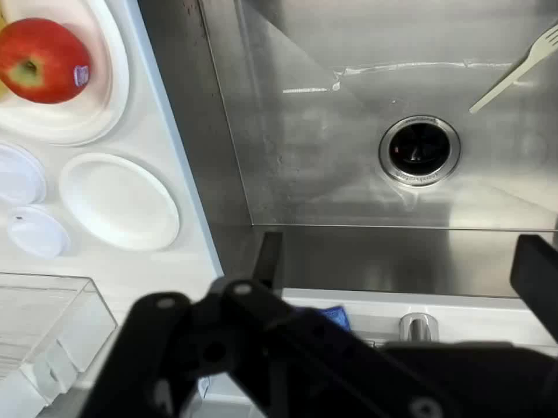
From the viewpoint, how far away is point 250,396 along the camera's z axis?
110mm

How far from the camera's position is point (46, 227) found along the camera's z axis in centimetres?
59.7

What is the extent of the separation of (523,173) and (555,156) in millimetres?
46

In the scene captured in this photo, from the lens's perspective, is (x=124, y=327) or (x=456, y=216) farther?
(x=456, y=216)

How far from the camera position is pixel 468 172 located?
61.9 cm

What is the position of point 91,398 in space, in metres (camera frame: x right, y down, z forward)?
(-0.034, 0.035, 0.082)

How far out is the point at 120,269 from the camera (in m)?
0.652

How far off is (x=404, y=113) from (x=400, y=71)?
2.39 inches

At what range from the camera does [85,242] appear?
0.626 m

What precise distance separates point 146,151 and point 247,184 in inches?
9.25

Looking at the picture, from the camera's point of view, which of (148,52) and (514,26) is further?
(514,26)

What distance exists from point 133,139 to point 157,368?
0.445m

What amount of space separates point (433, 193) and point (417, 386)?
0.623 m

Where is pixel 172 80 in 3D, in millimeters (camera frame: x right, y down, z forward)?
(-117, -142, 484)

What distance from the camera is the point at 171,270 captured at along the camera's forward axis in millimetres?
629

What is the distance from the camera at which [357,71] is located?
571 mm

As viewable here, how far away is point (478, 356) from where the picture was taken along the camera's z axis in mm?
89

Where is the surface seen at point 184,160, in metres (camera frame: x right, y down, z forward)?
(-0.111, -0.058, 0.518)

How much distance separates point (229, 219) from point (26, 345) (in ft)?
1.033

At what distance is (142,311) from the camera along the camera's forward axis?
10.7cm

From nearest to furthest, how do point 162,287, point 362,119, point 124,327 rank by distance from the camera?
1. point 124,327
2. point 362,119
3. point 162,287

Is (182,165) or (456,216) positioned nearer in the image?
(182,165)

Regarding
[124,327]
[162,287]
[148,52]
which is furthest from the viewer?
[162,287]
